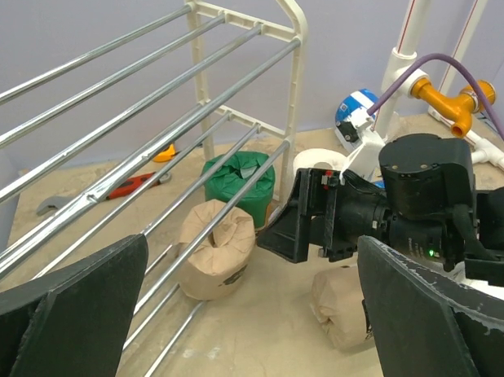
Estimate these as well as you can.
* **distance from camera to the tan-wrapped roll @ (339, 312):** 18 in.
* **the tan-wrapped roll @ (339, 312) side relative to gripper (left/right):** Right.
